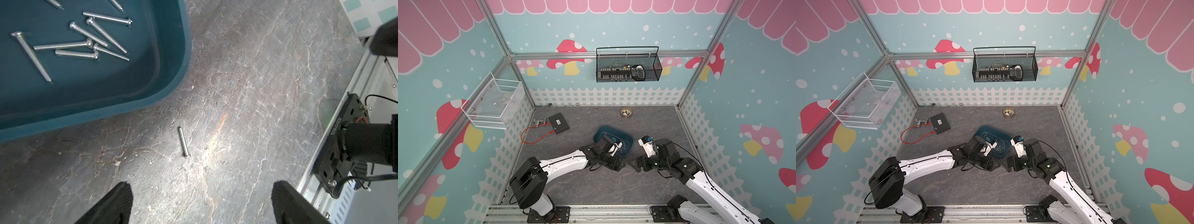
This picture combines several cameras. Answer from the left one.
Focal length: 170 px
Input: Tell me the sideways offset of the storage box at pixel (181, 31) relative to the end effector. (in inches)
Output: left 0.6 inches
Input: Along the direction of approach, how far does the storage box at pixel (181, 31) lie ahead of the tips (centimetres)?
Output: 8.3 centimetres
